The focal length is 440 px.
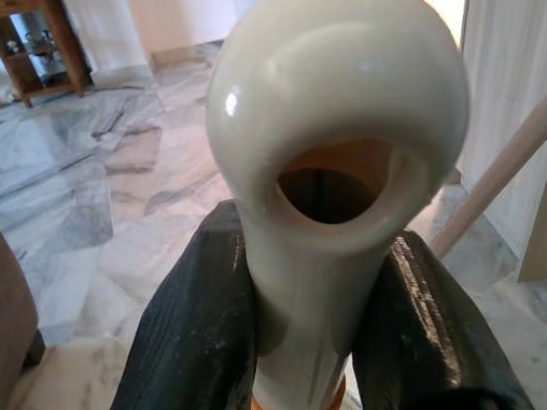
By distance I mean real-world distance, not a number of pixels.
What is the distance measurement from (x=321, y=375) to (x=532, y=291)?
1.092 m

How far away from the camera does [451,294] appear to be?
0.223ft

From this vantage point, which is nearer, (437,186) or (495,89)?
(437,186)

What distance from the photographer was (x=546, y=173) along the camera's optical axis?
839 mm

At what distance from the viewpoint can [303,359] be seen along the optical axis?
79mm

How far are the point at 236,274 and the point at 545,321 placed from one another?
1.070 meters

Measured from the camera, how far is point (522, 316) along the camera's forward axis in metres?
0.953

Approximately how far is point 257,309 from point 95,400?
1.039 metres

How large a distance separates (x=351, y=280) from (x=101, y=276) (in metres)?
1.301

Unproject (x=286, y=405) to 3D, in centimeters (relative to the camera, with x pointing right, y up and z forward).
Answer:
(0.3, -4.3, 9.6)

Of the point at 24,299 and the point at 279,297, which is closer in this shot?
the point at 279,297

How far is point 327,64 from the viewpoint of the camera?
0.171 ft

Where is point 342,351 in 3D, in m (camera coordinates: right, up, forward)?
(0.012, -0.026, 0.078)

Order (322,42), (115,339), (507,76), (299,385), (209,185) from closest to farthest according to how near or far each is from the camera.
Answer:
1. (322,42)
2. (299,385)
3. (507,76)
4. (115,339)
5. (209,185)

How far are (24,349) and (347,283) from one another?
3.552 ft

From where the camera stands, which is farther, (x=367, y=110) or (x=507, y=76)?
(x=507, y=76)

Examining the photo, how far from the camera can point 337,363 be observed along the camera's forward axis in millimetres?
81

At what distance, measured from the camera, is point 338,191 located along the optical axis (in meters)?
0.061

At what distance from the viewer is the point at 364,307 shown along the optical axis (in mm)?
71

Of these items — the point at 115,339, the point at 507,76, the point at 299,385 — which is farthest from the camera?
the point at 115,339

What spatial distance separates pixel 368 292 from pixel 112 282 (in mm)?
1261

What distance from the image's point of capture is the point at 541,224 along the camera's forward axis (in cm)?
91.0

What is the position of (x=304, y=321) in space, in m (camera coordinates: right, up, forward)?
(0.005, -0.018, 0.070)
